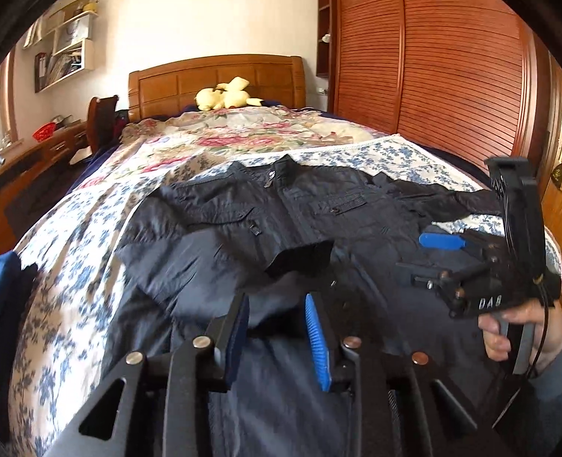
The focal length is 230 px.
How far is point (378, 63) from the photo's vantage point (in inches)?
39.33

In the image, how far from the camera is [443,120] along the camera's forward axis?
0.740 metres

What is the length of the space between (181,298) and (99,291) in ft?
0.541

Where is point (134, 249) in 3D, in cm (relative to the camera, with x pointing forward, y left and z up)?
(25.4, 19.0, -2.5)

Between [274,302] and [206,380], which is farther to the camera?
[274,302]

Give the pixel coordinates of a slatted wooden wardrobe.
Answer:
[449, 78]

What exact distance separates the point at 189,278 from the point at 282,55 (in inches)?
80.76

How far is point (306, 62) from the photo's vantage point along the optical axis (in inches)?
66.05

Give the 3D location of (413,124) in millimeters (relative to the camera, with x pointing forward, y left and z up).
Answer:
(922, -659, 526)

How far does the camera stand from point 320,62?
1668 millimetres

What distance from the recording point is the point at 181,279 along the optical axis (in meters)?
0.221

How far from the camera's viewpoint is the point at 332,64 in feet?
4.506

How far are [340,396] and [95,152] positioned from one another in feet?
4.576

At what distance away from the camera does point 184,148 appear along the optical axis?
2.821ft

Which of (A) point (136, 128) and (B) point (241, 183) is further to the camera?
(A) point (136, 128)

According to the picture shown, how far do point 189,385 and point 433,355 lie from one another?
8.51 inches

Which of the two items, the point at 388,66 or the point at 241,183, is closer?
the point at 241,183

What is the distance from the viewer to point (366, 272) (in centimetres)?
27.6
